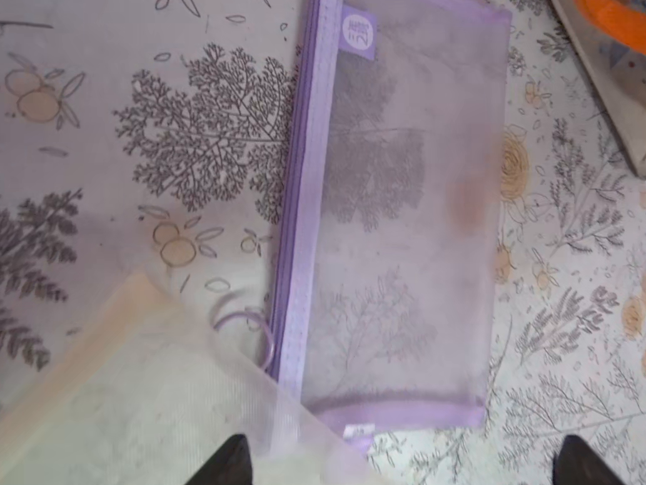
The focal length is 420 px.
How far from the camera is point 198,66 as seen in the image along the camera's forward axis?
171mm

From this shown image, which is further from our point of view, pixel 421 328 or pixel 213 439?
pixel 421 328

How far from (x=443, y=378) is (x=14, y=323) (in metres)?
0.168

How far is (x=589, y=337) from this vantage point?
0.835ft

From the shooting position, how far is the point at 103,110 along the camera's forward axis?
160mm

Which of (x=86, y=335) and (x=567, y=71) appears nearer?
(x=86, y=335)

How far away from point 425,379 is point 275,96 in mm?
142

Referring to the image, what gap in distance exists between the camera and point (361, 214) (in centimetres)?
19.5

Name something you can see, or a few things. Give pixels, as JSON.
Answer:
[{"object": "lilac mesh pencil pouch", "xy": [397, 187]}]

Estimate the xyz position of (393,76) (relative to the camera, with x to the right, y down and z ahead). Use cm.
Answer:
(3.6, -7.7, 20.2)

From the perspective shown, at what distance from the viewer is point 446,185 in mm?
213

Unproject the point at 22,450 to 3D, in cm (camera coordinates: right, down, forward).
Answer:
(-8.7, 5.7, 15.2)

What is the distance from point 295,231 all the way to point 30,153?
87 mm

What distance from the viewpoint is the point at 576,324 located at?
0.250 m

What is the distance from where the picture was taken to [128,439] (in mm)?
161

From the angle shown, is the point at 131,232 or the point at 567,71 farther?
the point at 567,71

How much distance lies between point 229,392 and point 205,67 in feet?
0.382

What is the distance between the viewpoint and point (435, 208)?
0.210 metres
